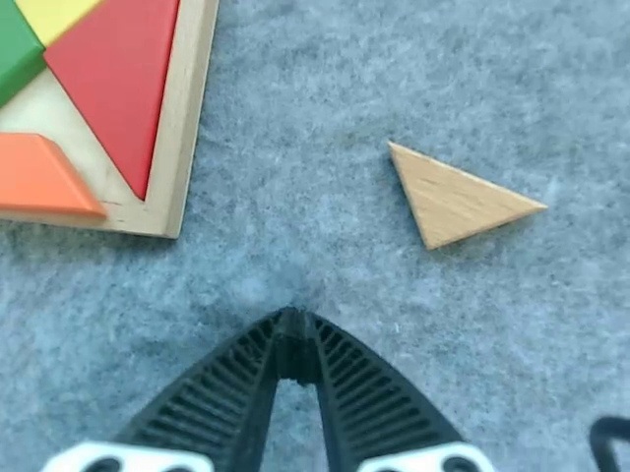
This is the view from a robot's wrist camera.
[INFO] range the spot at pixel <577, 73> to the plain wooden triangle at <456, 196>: 2.1 inches.
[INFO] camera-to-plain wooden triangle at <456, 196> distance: 4.9 inches.
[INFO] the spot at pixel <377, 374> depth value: 3.9 inches.
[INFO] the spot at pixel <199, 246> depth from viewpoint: 5.7 inches.
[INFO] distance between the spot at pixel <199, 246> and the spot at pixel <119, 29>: 3.2 inches.
